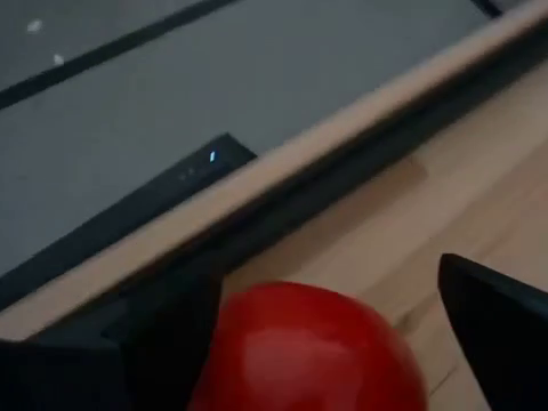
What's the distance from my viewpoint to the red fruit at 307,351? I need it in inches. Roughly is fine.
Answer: 3 inches
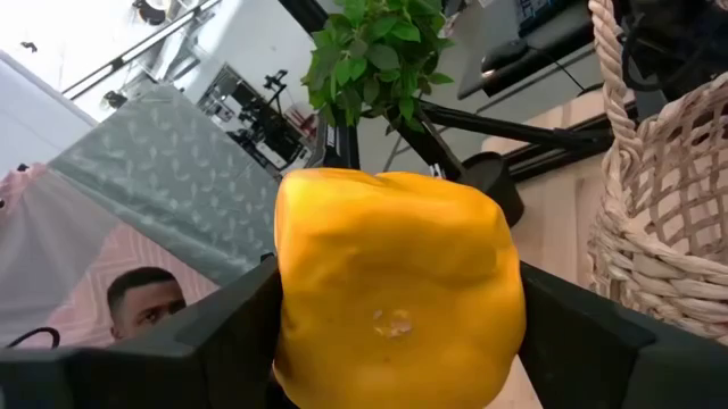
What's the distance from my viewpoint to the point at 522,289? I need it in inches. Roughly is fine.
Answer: 4 inches
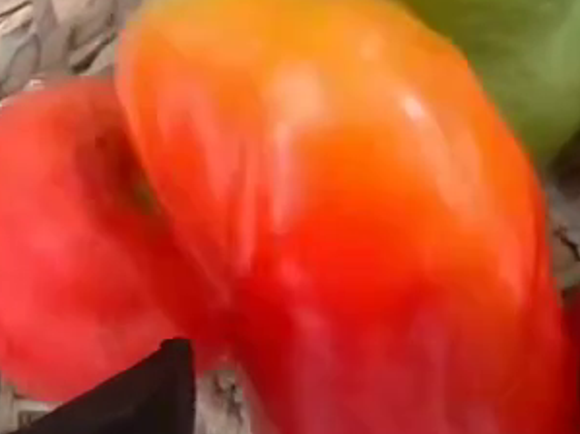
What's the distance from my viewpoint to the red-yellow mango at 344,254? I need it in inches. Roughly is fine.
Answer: 4 inches
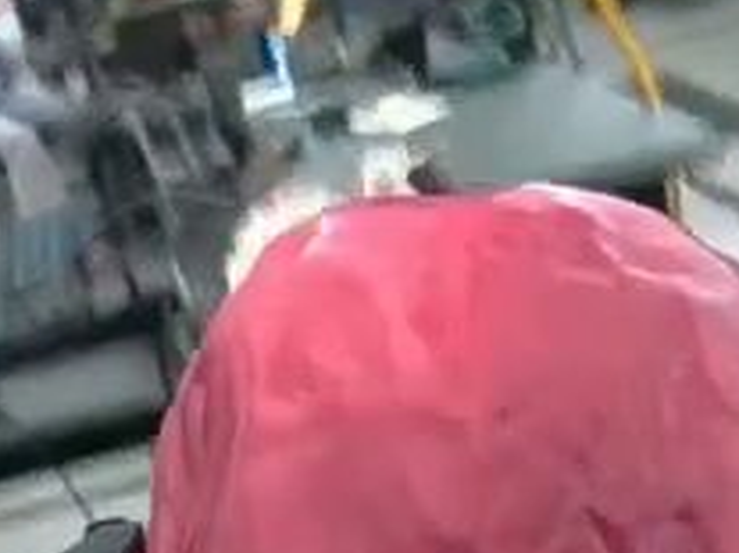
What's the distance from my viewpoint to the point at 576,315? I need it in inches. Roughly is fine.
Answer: 3 inches
